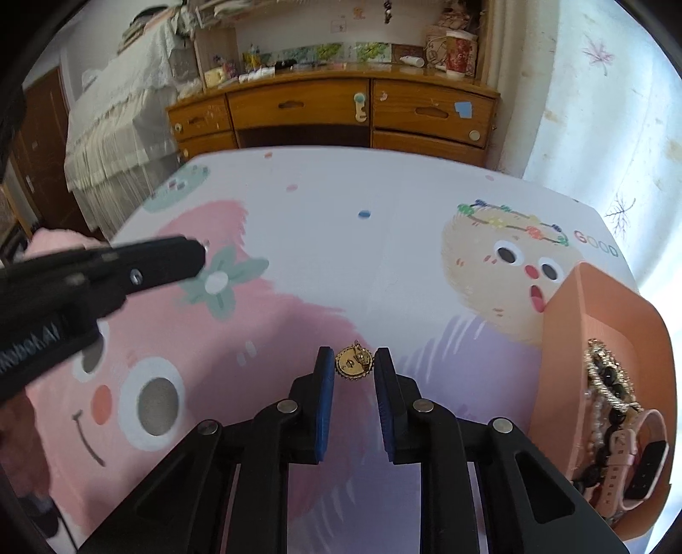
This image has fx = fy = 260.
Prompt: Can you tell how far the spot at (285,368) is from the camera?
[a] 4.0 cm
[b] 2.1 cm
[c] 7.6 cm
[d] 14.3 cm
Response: d

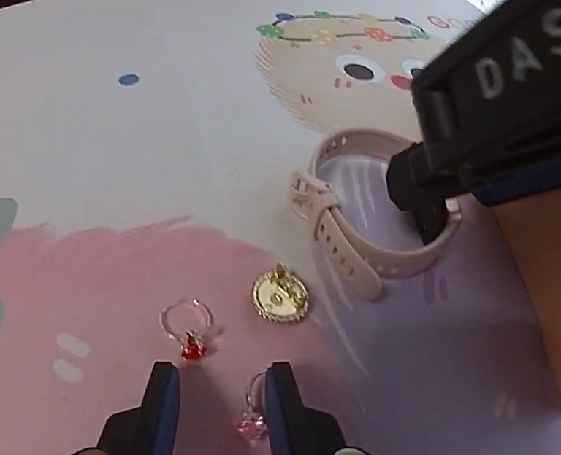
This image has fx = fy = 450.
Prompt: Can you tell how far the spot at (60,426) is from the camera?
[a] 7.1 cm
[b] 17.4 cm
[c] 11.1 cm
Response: c

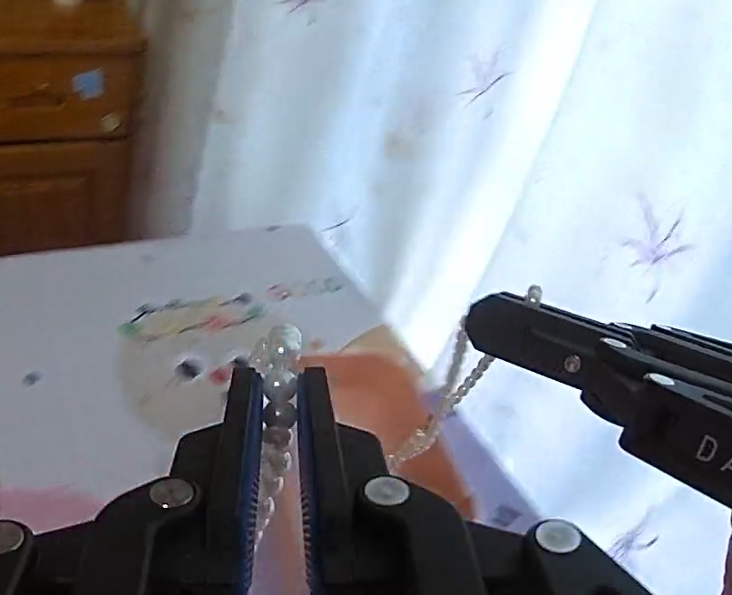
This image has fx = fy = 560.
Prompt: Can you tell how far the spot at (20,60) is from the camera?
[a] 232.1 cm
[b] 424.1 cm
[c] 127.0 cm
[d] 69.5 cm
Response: d

